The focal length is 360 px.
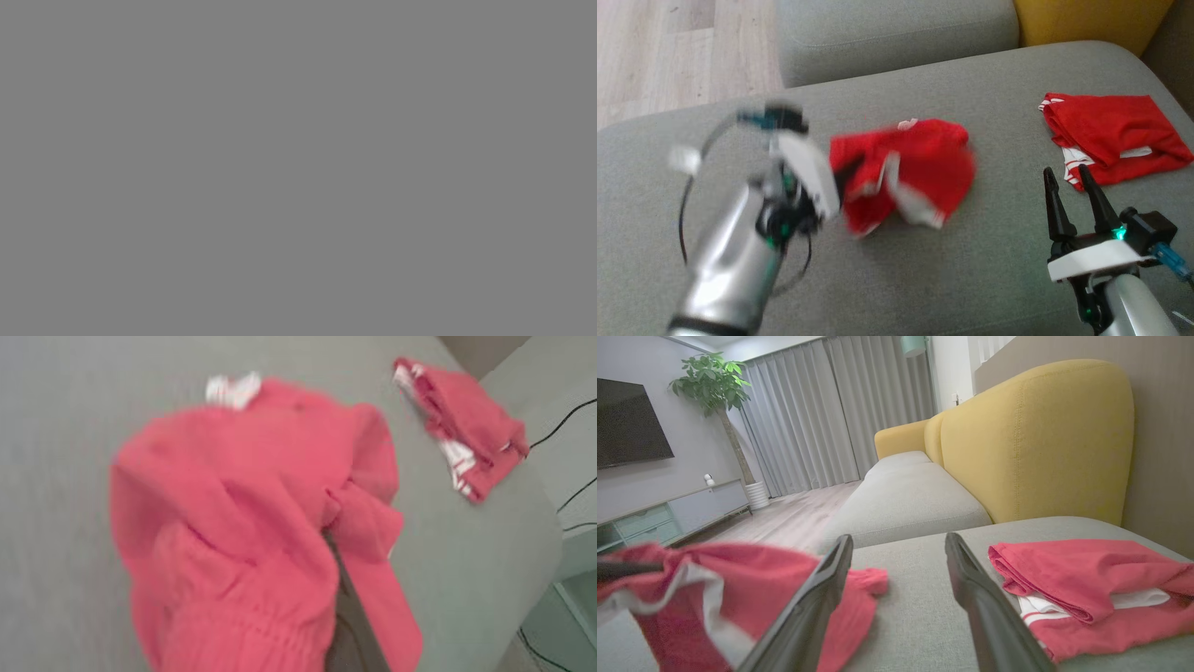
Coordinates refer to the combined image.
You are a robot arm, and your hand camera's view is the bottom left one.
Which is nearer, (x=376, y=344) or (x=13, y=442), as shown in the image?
(x=13, y=442)

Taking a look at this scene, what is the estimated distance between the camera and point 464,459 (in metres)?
0.43

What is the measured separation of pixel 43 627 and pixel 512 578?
1.479 ft

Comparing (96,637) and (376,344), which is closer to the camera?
(96,637)

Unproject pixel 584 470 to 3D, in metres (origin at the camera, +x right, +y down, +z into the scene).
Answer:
(0.687, -0.081, 0.833)

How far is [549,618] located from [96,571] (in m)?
1.03

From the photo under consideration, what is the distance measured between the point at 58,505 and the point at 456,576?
345 mm

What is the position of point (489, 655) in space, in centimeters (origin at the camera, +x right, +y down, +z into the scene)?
(19.4, 15.3, 35.4)

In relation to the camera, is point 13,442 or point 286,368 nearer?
point 13,442

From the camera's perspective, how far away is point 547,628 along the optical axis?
871 mm

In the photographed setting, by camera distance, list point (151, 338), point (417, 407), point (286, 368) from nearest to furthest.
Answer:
point (151, 338)
point (286, 368)
point (417, 407)

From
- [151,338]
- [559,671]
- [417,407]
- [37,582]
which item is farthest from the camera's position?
[559,671]

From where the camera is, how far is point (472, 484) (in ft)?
1.38

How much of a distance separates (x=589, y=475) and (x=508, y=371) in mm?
338

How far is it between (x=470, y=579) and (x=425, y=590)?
7.5 cm

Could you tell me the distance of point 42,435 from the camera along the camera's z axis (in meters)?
0.23

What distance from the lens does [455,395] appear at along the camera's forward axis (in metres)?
0.42

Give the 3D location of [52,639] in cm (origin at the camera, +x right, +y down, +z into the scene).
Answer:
(-12.6, 6.9, 18.1)

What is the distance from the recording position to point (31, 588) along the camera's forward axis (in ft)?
0.61

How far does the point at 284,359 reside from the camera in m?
0.39

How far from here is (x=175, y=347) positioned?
322 millimetres

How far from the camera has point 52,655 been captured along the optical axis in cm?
17.8

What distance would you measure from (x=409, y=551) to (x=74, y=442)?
28.2 centimetres
